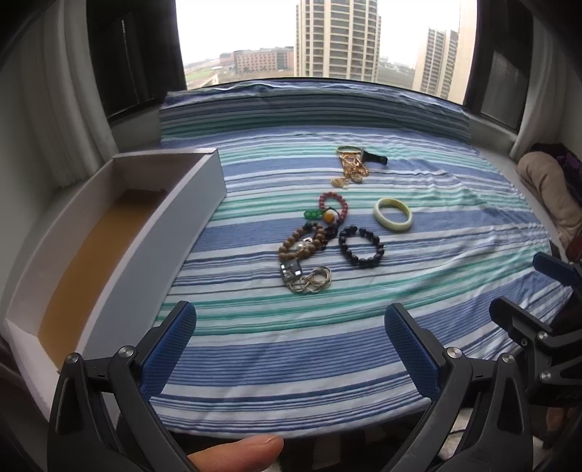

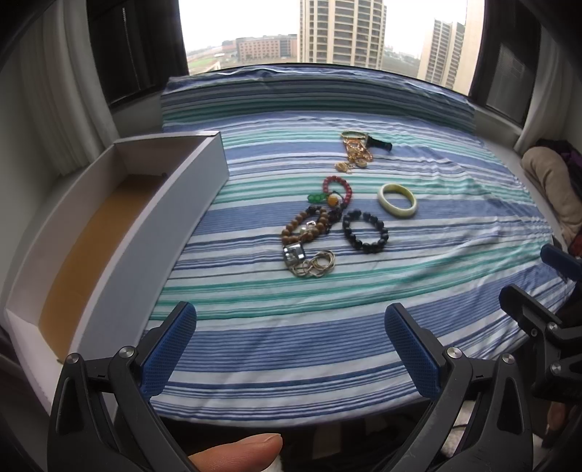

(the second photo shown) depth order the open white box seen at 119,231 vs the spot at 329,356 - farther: open white box seen at 119,231
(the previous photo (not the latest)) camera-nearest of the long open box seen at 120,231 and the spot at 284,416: spot at 284,416
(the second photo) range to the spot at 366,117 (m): 0.602
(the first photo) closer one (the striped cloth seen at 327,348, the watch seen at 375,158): striped cloth
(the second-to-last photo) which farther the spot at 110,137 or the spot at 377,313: spot at 110,137
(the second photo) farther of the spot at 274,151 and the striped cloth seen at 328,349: spot at 274,151
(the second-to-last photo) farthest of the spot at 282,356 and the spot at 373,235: spot at 373,235
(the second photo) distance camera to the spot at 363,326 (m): 0.247
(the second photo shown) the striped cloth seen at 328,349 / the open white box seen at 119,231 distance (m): 0.404
